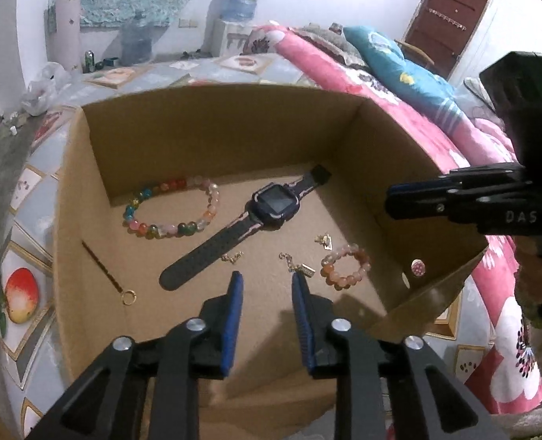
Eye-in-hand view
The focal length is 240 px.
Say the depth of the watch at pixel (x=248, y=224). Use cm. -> 23.4 cm.
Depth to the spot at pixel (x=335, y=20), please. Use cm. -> 169.3 cm.
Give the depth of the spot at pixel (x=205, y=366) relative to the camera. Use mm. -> 62 mm.
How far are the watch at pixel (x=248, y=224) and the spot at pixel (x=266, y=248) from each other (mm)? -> 29 mm.
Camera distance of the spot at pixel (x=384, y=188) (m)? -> 0.265 m.
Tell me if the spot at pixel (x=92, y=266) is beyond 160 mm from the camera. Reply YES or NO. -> NO.
